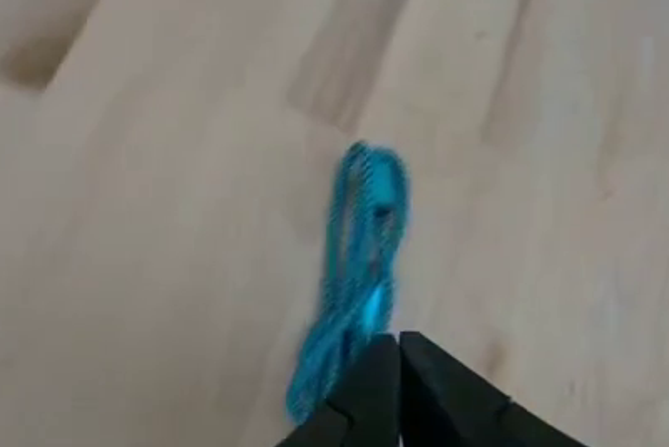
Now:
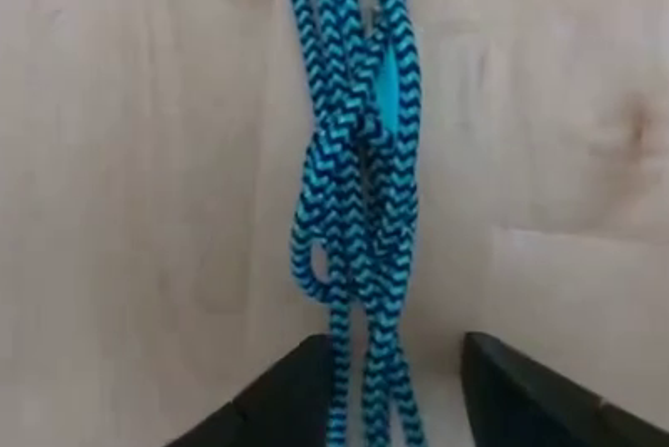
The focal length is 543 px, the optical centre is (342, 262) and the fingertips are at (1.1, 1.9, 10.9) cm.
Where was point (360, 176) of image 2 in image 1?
[342, 352]
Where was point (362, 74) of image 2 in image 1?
[361, 297]
